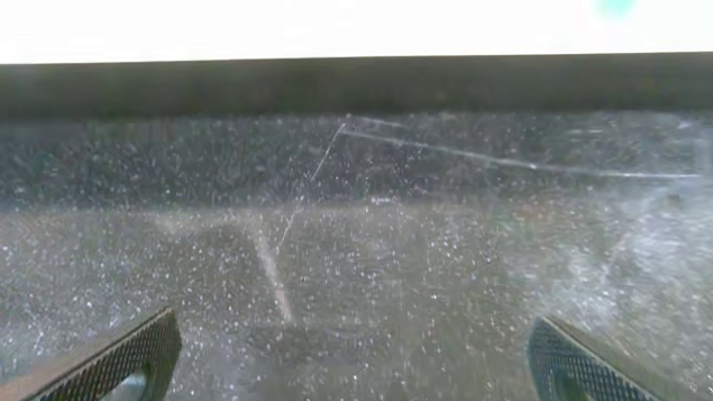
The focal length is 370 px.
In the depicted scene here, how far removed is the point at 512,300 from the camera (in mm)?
205

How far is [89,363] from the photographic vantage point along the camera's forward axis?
68 mm

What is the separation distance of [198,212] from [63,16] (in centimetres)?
14.3

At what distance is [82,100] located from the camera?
28.5 cm

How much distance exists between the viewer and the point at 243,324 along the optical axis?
0.198 meters

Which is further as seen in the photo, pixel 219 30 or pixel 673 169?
pixel 673 169

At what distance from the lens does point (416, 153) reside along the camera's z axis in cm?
28.3

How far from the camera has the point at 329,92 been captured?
279 millimetres

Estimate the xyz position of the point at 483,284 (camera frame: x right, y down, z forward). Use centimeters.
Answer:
(7.3, 4.9, 21.2)

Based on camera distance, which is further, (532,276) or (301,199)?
(301,199)

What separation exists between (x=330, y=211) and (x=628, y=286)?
182mm

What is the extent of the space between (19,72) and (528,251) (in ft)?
1.170

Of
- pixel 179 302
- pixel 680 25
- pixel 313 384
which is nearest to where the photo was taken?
pixel 313 384

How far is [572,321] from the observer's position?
19.7 cm

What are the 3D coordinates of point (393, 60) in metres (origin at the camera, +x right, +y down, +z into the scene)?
(0.026, -0.098, 0.258)

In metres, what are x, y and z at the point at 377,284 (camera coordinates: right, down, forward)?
(0.012, 0.049, 0.212)

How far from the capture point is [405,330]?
19.5 cm

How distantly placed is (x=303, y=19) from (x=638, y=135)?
271 millimetres

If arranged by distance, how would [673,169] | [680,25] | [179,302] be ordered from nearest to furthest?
[179,302] < [680,25] < [673,169]

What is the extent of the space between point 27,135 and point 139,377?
33.6cm

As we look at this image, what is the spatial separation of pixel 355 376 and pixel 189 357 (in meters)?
0.086

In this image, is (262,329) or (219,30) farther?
(219,30)

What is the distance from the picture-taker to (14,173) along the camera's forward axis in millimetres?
278
